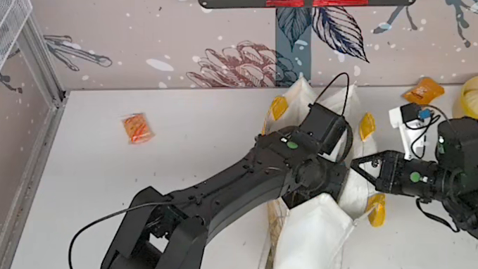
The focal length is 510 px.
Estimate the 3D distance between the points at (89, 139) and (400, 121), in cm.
70.0
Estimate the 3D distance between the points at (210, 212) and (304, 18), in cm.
70.2
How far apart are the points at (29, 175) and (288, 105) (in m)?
0.631
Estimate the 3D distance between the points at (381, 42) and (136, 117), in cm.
59.5
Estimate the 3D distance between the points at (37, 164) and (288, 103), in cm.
63.3
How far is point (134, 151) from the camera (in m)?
1.122
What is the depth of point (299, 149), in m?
0.710
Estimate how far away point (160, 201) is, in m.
0.554
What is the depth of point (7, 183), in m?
1.112
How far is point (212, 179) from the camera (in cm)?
61.1
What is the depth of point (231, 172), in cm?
63.1
